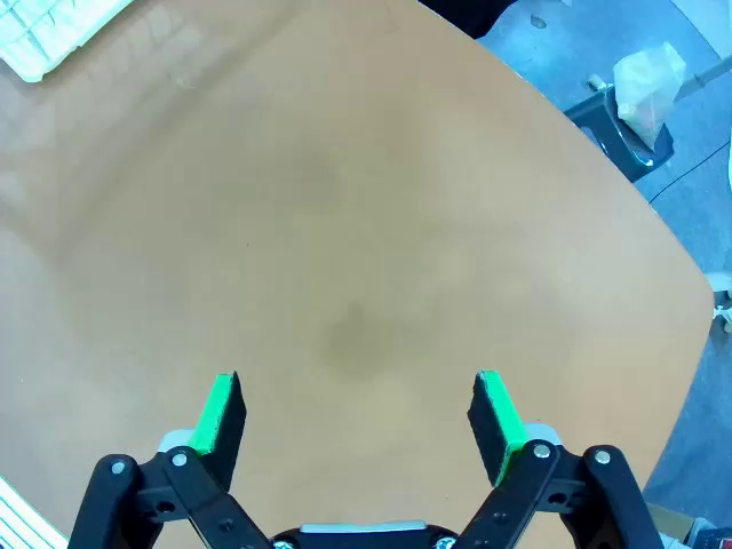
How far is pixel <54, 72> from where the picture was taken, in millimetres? 280 mm.
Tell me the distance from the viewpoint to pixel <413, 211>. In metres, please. 0.33 m.
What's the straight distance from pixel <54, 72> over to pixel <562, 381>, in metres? 0.56 m.
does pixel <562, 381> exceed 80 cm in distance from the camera No.
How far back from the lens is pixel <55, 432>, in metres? 0.25 m.
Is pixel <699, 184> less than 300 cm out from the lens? Yes.
